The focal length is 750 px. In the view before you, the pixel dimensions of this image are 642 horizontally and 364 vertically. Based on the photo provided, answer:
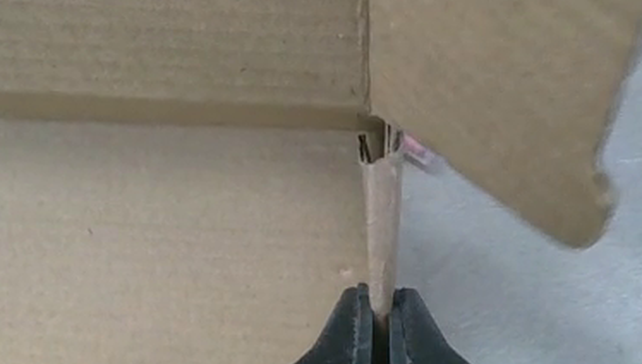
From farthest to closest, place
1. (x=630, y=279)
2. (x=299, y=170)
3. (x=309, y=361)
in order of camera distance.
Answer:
(x=630, y=279), (x=299, y=170), (x=309, y=361)

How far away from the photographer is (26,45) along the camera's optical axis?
0.483ft

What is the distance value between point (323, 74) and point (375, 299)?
0.136 feet

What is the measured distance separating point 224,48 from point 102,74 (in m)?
0.026

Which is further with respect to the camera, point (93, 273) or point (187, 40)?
point (93, 273)

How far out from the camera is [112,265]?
0.198m

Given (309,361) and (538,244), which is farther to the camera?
(538,244)

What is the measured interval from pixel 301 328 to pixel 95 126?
0.072 metres

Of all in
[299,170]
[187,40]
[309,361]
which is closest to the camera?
[309,361]

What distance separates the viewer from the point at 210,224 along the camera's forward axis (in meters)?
0.191

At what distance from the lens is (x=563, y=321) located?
21.3 centimetres

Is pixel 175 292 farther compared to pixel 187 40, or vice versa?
pixel 175 292

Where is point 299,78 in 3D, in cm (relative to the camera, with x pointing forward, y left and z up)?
(13.8, 0.4, 1.9)

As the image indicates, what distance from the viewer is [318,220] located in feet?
0.602

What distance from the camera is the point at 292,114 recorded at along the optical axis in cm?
15.5

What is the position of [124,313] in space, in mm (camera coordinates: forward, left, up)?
(199, 50, -34)

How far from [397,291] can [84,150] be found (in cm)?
9.6

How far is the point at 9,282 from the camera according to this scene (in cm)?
20.3

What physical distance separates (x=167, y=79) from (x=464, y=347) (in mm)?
125

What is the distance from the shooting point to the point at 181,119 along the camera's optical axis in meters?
0.176

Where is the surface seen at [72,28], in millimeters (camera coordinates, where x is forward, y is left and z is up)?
(143, 46, 29)

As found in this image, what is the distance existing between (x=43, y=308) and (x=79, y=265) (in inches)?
0.59

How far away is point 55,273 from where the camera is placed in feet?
0.659
